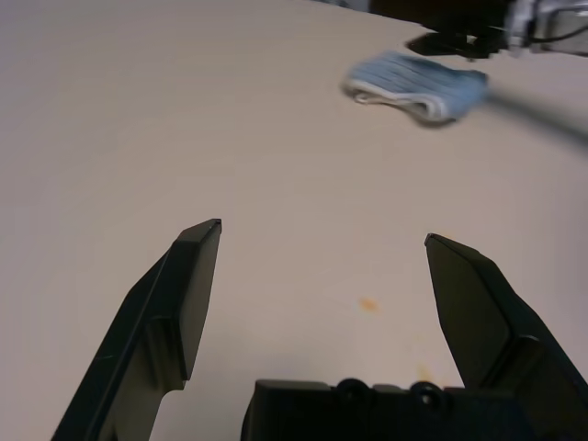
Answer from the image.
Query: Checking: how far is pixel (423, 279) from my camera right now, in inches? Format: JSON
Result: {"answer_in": 13.0}
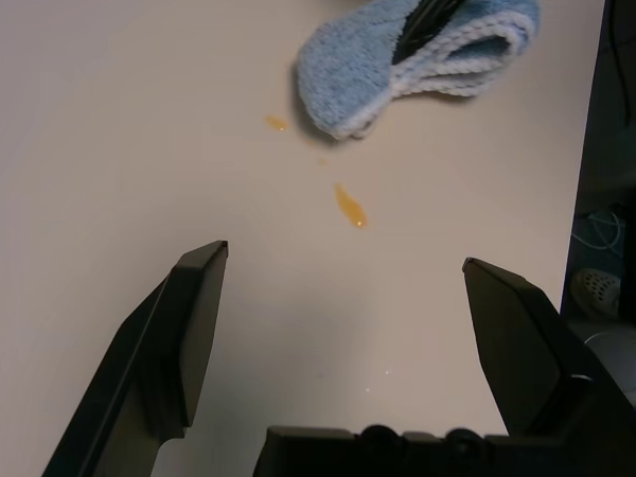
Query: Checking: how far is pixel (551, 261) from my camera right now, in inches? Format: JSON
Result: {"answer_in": 10.5}
